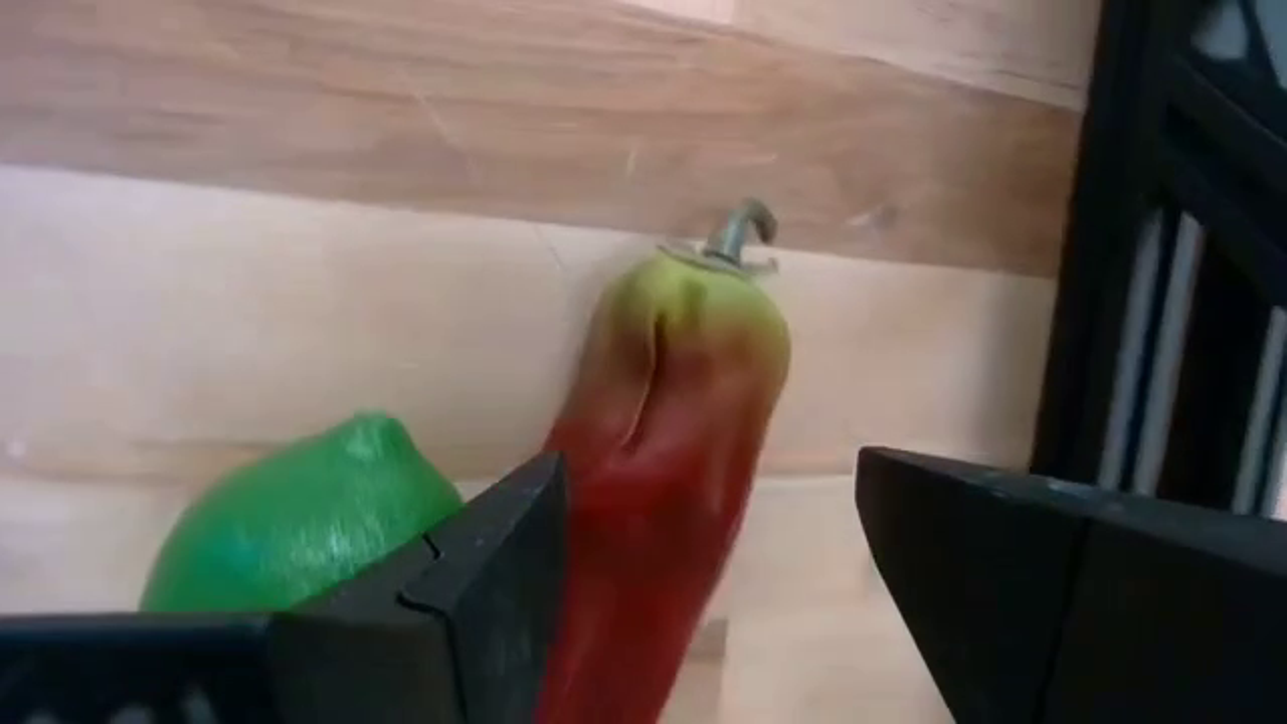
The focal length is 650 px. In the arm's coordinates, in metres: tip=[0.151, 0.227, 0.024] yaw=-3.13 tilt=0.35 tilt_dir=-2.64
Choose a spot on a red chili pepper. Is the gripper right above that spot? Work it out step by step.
Red chili pepper: at (680, 375)
Where the gripper would land: (698, 456)
Offset right in the image ~ -0.003 m
Offset up in the image ~ 0.015 m
Image right, in the arm's axes = (cos(yaw), sin(yaw)) = (cos(-3.13), sin(-3.13)) = (-1.000, -0.012)
Image up, in the arm's axes = (-sin(yaw), cos(yaw)) = (0.012, -1.000)
Move = offset right * image right + offset up * image up = -0.003 * (-1.000, -0.012) + 0.015 * (0.012, -1.000) = (0.003, -0.015) m
Target = tip + move = (0.151, 0.227) + (0.003, -0.015) = (0.154, 0.212) m
Distance to move = sqrt(0.003**2 + (-0.015)**2) = 0.015 m
Lined up (within 0.02 m)? 0.015 < 0.02, so yes
